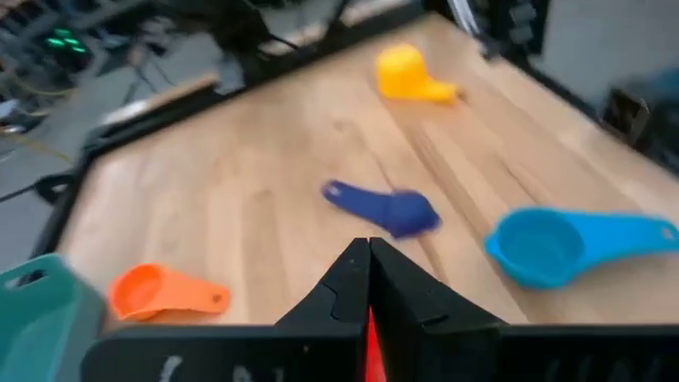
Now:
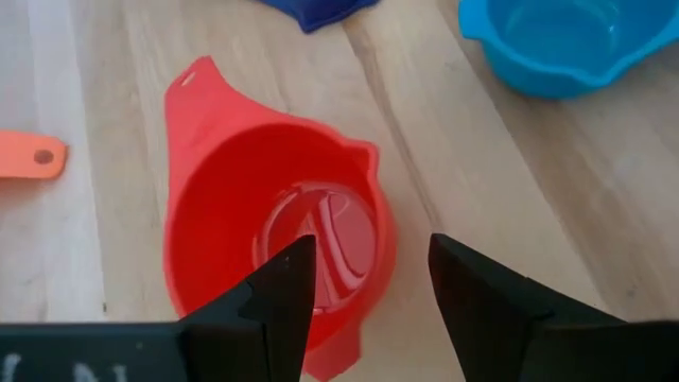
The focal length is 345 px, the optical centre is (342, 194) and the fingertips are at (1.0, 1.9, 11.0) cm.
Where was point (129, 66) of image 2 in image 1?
[278, 250]
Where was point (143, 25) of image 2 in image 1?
[290, 228]
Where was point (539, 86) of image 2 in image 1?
[526, 282]
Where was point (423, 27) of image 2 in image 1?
[465, 246]
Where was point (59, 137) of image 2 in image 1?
[226, 287]
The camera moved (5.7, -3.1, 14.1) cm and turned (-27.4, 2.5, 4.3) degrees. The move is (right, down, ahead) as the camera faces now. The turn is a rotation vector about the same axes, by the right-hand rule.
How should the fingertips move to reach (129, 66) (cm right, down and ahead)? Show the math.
Same point in image 1: (278, 250)
Lens distortion: small
Corrected for the turn = (278, 250) rotated by (27.4, -2.5, -4.3) degrees = (258, 86)
Parallax in x = 258 - 129 = 129 px
Pixels from centre = 258 - 342 = -84 px
Depth = (focal length × move right - pixels from centre × move ahead) / parallax = (345 × 5.7 - (-84) × 14.1) / 129 = (1966.5 - (-1184.4)) / 129 = 3150.9 / 129 = 24.4 cm
Right of the camera ≈ -15.2 cm
Down from the camera ≈ -9.2 cm
Offset = (right, down, depth) - fingertips = (-15.2, -9.2, 24.4) - (1.0, 1.9, 11.0) = (-16.2, -11.1, 13.4) cm
If I closed now, would that point be between the fingertips? no
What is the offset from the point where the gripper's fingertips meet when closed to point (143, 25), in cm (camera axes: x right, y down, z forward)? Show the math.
Same point in image 1: (290, 228)
Lens distortion: small
Corrected for the turn = (290, 228) rotated by (27.4, -2.5, -4.3) degrees = (266, 61)
Parallax in x = 266 - 143 = 123 px
Pixels from centre = 266 - 342 = -76 px
Depth = (focal length × move right - pixels from centre × move ahead) / parallax = (345 × 5.7 - (-76) × 14.1) / 123 = (1966.5 - (-1071.6)) / 123 = 3038.1 / 123 = 24.7 cm
Right of the camera ≈ -14.4 cm
Down from the camera ≈ -12.2 cm
Offset = (right, down, depth) - fingertips = (-14.4, -12.2, 24.7) - (1.0, 1.9, 11.0) = (-15.4, -14.1, 13.7) cm
If I closed now, would that point be between the fingertips? no
